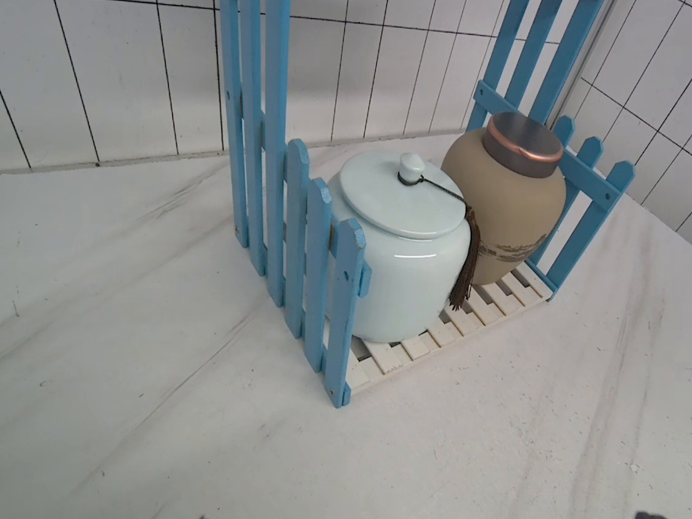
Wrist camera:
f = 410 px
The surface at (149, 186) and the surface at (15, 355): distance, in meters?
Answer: 0.194 meters
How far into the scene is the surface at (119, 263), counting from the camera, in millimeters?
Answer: 389 millimeters
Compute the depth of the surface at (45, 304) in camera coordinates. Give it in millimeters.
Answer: 351 millimeters
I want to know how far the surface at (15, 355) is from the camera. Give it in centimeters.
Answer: 32.0 centimeters
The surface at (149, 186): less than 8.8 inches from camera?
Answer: no
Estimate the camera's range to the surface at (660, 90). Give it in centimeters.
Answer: 63.8 centimeters
